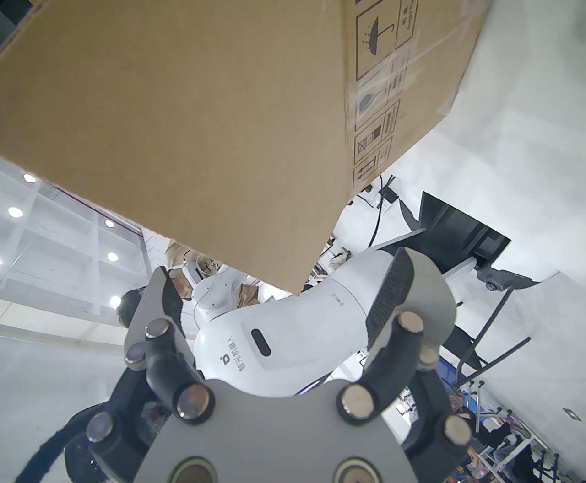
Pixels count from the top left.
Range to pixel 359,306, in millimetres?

530 mm

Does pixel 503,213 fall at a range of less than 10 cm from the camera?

no

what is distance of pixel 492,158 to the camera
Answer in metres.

0.224 m

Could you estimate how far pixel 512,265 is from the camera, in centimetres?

63.4 cm

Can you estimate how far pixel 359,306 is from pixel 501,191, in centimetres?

37.0 cm

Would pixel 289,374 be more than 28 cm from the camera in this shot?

yes

